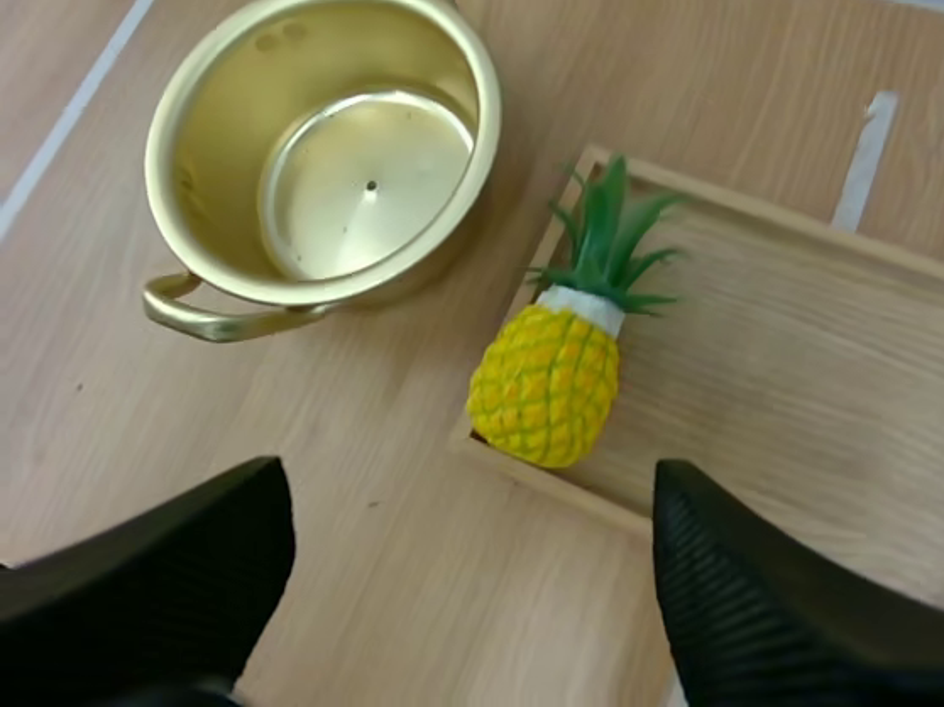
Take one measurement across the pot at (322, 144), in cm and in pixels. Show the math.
Physical size ≈ 17.8 cm
Edge pixels: (143, 305), (468, 26)
Size in the image = √((468 - 143)² + (305 - 26)²) = 428 px
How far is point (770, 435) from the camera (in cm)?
29.0
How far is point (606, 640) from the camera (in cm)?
28.3
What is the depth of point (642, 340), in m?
0.31
